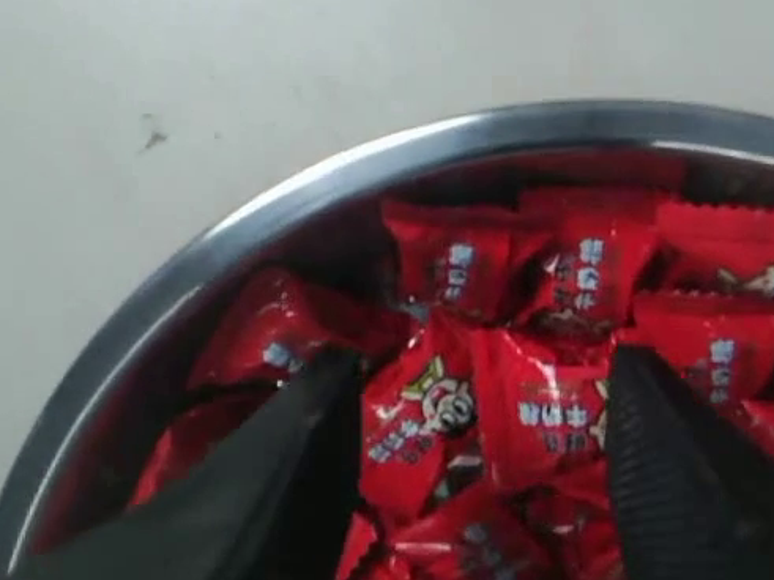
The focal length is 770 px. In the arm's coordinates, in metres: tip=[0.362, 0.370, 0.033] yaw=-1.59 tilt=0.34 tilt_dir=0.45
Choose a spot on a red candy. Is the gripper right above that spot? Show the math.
Red candy: at (543, 401)
Spot straight below the gripper: (507, 355)
Error right in the picture ≈ 0.007 m
Error up in the picture ≈ -0.008 m
Picture right, in the arm's axes = (cos(yaw), sin(yaw)) = (cos(-1.59), sin(-1.59)) = (-0.019, -1.000)
Picture up, in the arm's axes = (-sin(yaw), cos(yaw)) = (1.000, -0.019)
Move = error right * picture right + error up * picture up = 0.007 * (-0.019, -1.000) + (-0.008) * (1.000, -0.019) = (-0.008, -0.007) m
Target = tip + move = (0.362, 0.370) + (-0.008, -0.007) = (0.354, 0.363) m
Length of the move = sqrt((-0.008)^2 + (-0.007)^2) = 0.011 m
Lined up (within 0.02 m)? 0.011 < 0.02, so yes
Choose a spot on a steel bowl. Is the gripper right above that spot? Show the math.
Steel bowl: at (314, 223)
Spot straight below the gripper: (507, 355)
Error right in the picture ≈ -0.033 m
Error up in the picture ≈ 0.025 m
Picture right, in the arm's axes = (cos(yaw), sin(yaw)) = (cos(-1.59), sin(-1.59)) = (-0.019, -1.000)
Picture up, in the arm's axes = (-sin(yaw), cos(yaw)) = (1.000, -0.019)
Move = error right * picture right + error up * picture up = -0.033 * (-0.019, -1.000) + 0.025 * (1.000, -0.019) = (0.026, 0.033) m
Target = tip + move = (0.362, 0.370) + (0.026, 0.033) = (0.388, 0.403) m
Length of the move = sqrt(0.026^2 + 0.033^2) = 0.042 m
Lined up (within 0.02 m)? 0.042 >= 0.02, so no
